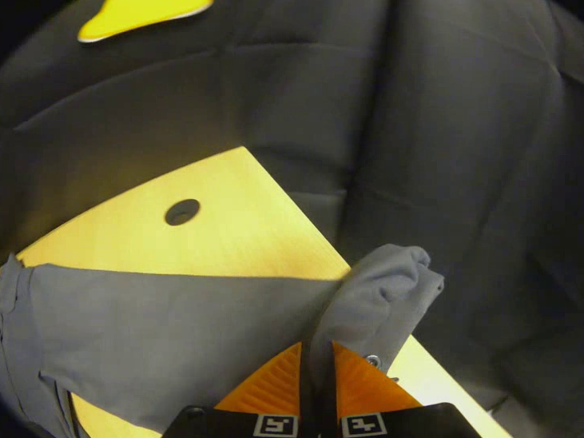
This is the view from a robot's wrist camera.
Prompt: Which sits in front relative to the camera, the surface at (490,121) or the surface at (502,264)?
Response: the surface at (490,121)

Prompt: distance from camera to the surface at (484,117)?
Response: 11.3 inches

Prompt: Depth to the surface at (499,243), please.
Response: 14.5 inches

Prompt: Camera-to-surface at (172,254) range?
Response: 11.1 inches

